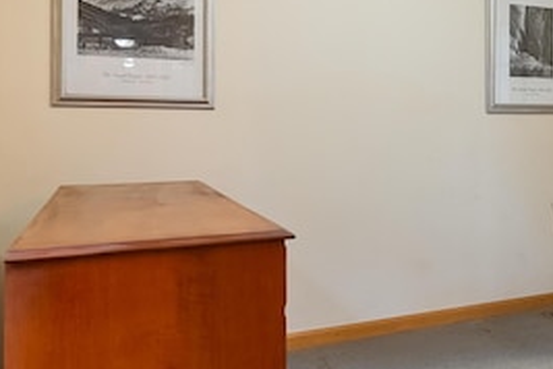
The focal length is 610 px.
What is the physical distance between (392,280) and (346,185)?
0.55m

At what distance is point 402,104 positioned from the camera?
3.02m

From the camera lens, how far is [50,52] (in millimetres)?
2673

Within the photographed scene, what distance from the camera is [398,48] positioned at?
3.00 meters

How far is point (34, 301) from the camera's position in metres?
1.18

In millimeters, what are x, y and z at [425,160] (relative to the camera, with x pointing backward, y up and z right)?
(-3074, 124, 782)

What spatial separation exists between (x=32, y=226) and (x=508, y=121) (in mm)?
2512

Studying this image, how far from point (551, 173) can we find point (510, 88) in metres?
0.57

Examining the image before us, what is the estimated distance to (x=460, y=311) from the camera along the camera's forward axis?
10.4ft

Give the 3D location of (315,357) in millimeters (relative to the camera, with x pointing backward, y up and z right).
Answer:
(-2836, -779, 201)

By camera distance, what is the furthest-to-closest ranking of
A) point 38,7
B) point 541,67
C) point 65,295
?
1. point 541,67
2. point 38,7
3. point 65,295

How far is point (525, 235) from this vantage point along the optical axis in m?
3.24

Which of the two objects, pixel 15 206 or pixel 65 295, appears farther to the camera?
pixel 15 206

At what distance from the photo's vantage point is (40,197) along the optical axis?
8.94 feet

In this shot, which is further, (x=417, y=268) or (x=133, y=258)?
(x=417, y=268)

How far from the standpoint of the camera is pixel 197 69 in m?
2.77

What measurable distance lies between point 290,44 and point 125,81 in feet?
2.39

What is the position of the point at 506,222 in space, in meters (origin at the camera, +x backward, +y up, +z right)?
(-3.21, -0.22, 1.28)

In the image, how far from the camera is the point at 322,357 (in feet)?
9.29

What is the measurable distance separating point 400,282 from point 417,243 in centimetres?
22

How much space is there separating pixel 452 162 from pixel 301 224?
2.86ft

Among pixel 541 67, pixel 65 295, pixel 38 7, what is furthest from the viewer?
pixel 541 67

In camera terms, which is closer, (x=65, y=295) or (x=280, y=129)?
(x=65, y=295)
